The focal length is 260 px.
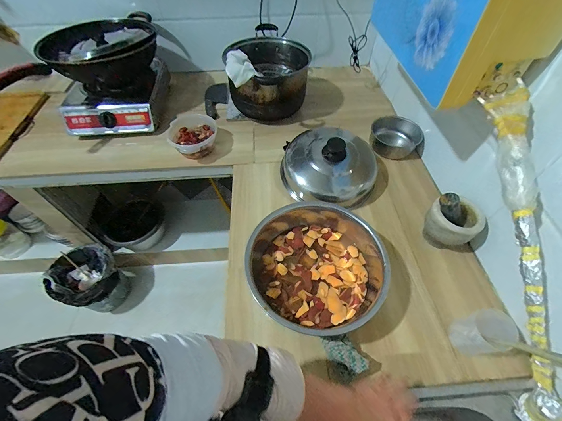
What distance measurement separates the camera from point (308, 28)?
3.320ft

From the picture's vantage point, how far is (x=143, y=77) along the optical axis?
3.026ft

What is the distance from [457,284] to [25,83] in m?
1.346

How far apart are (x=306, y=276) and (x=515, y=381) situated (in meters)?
0.413

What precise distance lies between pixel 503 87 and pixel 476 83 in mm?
83

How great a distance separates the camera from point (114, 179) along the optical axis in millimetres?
801

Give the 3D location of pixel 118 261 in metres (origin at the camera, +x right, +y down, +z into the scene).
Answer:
(-0.775, 0.241, 1.257)

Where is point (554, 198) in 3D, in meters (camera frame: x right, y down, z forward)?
(0.470, -0.021, 0.455)

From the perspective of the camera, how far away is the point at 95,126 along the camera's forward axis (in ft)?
2.772

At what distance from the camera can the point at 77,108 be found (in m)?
0.811

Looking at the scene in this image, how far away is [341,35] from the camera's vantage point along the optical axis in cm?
109.0

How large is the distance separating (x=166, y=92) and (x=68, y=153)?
0.377 meters

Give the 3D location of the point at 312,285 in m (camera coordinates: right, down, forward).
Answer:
(0.066, 0.160, 0.563)

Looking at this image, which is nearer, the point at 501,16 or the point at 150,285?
the point at 501,16

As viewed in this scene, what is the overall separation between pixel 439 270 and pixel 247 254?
1.477 ft

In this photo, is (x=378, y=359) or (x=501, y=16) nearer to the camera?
(x=501, y=16)

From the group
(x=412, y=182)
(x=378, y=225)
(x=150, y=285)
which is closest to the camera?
(x=378, y=225)

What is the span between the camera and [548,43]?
0.415 metres

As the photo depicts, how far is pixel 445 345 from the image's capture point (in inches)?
20.57

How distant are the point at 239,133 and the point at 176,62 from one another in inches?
17.73

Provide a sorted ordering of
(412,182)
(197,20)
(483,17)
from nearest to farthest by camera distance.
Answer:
1. (483,17)
2. (412,182)
3. (197,20)

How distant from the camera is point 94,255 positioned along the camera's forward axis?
1124 millimetres

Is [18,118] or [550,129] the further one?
[18,118]
